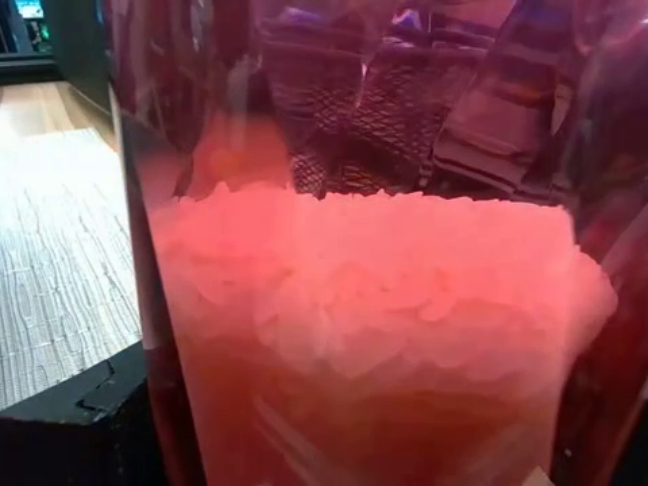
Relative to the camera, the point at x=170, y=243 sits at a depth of 6.2 centimeters.
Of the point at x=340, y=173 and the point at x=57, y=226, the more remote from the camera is the point at x=57, y=226.
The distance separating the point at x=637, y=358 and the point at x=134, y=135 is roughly 7.9 centimeters.
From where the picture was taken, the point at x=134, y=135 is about 6.0 centimeters away.
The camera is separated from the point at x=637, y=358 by 6.4 centimeters.
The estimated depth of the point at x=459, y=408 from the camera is 6.4 centimeters.
